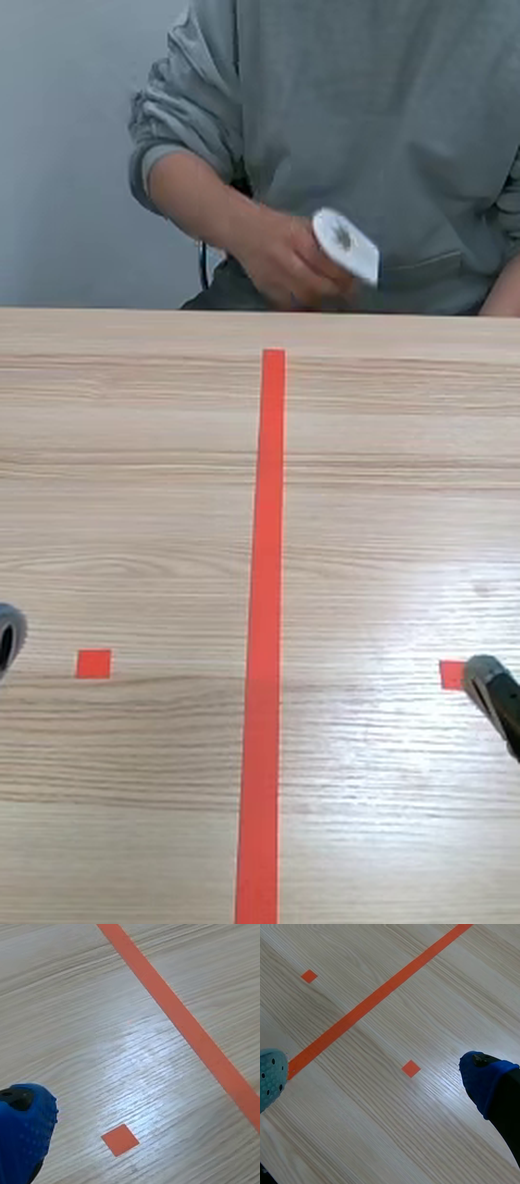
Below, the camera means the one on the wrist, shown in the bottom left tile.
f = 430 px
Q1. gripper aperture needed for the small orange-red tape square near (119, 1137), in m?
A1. 0.020 m

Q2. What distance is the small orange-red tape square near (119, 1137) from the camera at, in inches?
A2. 12.1 in

